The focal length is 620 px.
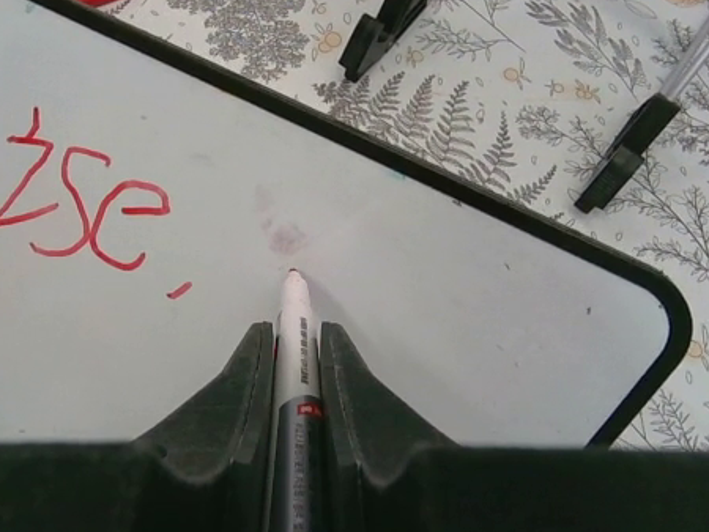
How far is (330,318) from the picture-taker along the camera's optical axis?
0.194 m

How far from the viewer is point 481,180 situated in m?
0.344

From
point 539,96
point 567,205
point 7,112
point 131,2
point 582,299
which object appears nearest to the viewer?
point 582,299

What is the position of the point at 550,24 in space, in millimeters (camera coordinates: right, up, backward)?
(117, 145, -377)

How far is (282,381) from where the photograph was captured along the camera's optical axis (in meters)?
0.120

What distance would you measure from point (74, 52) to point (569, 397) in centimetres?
18.4

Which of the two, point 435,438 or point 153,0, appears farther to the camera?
point 153,0

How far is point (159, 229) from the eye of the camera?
7.88 inches

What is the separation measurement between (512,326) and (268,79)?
0.804 ft

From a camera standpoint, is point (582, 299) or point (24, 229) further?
point (24, 229)

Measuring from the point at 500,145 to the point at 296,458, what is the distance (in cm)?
28.4

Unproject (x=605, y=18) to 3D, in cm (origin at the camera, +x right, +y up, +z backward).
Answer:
(15.0, 14.9, -37.9)

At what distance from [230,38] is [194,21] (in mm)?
29

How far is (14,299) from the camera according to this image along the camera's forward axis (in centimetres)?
22.5

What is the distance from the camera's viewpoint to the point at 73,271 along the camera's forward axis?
214mm

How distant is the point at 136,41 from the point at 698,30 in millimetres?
337

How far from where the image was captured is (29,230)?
21.3 cm

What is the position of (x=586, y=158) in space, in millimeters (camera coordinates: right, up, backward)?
(126, 59, -347)

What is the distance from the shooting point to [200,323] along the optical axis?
0.685 feet

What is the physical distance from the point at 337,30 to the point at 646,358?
27.8 centimetres

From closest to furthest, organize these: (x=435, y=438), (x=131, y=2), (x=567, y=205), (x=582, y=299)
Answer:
1. (x=435, y=438)
2. (x=582, y=299)
3. (x=567, y=205)
4. (x=131, y=2)

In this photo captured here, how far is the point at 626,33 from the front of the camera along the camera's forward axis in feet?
1.228

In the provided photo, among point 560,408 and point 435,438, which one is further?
point 560,408
